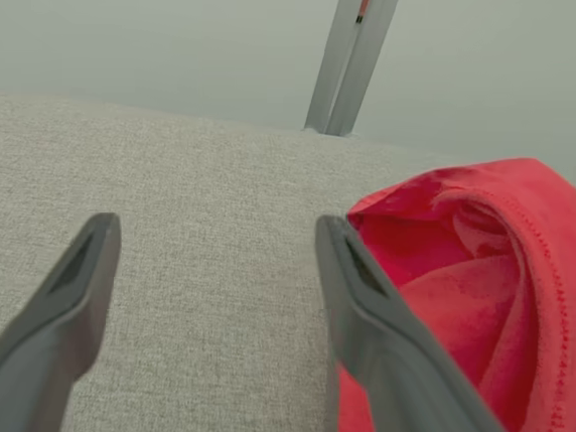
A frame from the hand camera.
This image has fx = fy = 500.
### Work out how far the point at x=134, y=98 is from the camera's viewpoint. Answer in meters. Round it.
0.70 m

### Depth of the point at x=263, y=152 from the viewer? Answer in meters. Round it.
0.38 m

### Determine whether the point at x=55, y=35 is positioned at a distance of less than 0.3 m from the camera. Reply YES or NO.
NO

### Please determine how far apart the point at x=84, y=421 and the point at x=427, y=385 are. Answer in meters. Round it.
0.15 m

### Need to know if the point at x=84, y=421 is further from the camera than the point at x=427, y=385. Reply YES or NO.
YES

